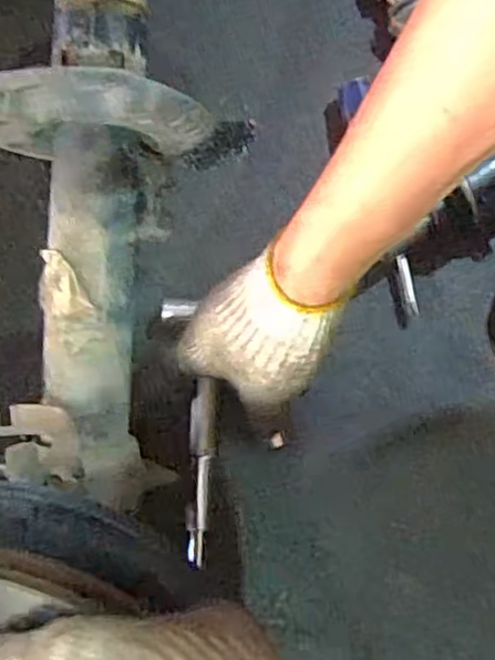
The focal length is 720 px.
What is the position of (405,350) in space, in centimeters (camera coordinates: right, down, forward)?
(12.1, 1.5, 56.0)

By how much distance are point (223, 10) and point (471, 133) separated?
34.4cm

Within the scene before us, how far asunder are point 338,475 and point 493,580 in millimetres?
134

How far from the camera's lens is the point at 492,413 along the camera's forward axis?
1.839ft

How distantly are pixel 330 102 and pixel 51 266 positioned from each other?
27.8 cm

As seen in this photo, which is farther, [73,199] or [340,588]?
[340,588]

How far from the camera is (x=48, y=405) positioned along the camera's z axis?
43.4 centimetres

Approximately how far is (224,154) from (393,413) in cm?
24.4

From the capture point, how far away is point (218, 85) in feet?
1.914

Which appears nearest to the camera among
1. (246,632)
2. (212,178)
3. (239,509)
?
(246,632)

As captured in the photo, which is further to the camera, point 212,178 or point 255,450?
point 212,178

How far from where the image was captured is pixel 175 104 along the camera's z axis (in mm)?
390

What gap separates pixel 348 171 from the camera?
1.182 ft

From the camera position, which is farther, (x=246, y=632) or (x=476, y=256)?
(x=476, y=256)

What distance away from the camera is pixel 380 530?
545 millimetres

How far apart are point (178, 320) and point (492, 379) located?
244mm

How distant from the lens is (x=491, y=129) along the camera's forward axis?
0.334 meters

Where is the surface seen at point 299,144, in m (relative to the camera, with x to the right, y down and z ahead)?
(0.043, -0.154, 0.589)

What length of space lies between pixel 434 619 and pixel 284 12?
1.642 feet

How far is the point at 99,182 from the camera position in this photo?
1.420 ft

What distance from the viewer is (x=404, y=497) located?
21.69 inches

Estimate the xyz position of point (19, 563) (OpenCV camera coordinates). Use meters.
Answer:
(-0.098, 0.100, 0.316)

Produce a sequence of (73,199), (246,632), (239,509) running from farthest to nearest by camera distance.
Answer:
1. (239,509)
2. (73,199)
3. (246,632)
